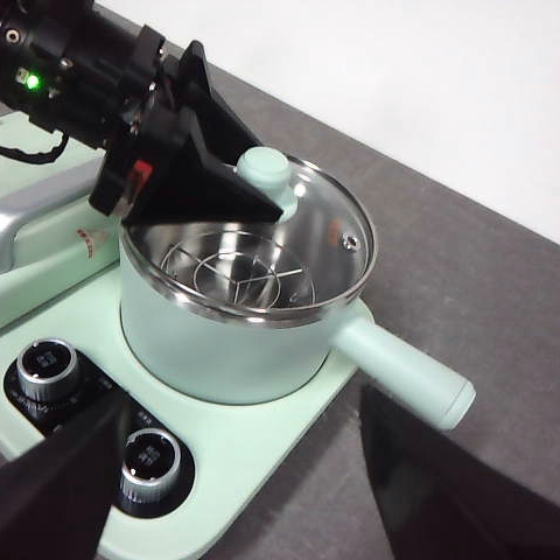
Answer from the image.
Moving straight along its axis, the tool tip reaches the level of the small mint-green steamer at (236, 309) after 14.1 cm.
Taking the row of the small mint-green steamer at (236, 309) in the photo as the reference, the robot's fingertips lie below it.
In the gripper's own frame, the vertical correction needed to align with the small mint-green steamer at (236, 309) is 4.1 cm down.
